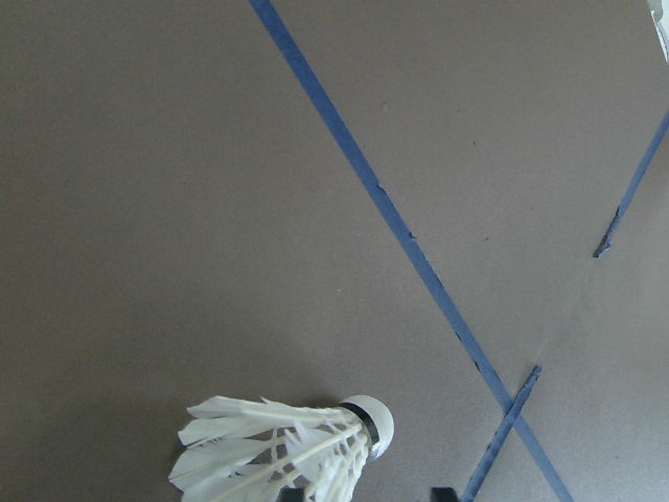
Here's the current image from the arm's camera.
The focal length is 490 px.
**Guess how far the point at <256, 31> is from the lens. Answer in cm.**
21.3 cm

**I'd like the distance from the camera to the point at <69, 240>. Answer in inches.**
6.5 in

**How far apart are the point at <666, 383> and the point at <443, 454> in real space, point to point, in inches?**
11.9 in

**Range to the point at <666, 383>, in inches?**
17.6 in

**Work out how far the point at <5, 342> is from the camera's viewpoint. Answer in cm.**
15.4 cm

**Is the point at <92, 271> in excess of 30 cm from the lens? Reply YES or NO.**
NO

